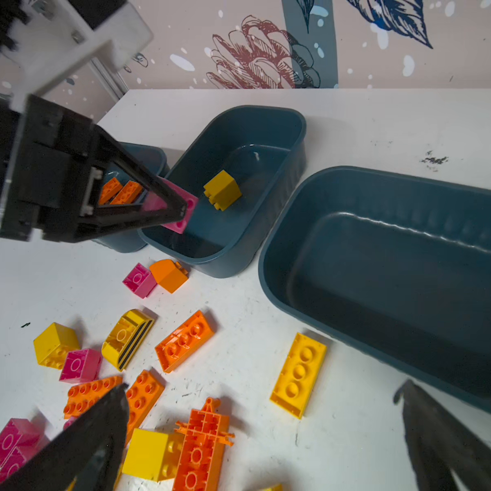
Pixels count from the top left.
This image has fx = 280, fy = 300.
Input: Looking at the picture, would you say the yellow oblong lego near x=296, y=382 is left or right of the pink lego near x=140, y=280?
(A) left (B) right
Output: B
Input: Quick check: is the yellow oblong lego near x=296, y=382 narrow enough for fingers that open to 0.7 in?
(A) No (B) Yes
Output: A
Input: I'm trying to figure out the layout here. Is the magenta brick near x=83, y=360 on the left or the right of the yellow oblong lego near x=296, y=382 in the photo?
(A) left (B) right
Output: A
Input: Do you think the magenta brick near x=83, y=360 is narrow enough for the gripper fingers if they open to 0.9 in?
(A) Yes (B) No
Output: B
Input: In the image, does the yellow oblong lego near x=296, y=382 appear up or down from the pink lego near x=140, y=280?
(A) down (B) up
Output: A
